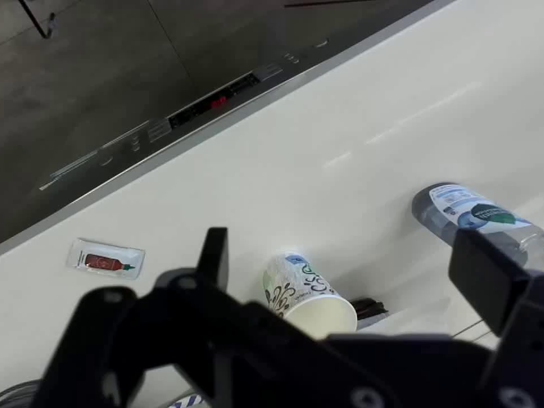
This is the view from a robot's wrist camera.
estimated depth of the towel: No towel visible.
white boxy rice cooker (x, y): No white boxy rice cooker in this image.
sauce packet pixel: 105,260
